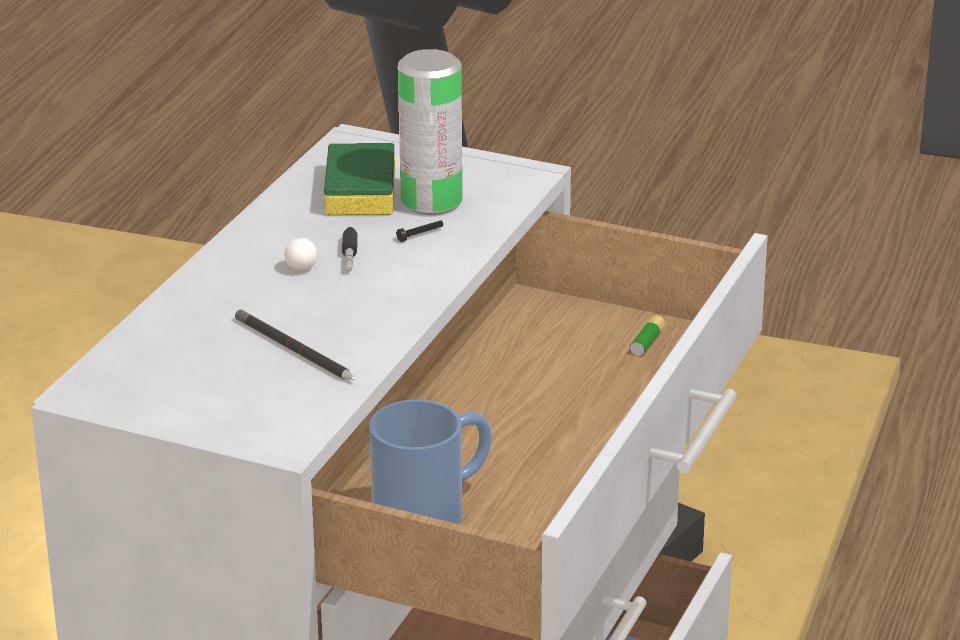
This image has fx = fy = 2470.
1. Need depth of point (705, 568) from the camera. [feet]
About 7.6ft
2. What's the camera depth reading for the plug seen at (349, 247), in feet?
About 6.7ft
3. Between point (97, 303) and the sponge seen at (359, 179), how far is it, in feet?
About 2.9ft
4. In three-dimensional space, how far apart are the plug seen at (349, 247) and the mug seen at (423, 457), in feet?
About 0.9ft
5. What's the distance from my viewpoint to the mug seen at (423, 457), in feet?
About 6.1ft
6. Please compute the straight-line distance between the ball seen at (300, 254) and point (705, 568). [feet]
About 1.8ft
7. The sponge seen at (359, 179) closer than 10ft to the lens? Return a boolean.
True
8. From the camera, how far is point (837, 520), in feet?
About 8.3ft
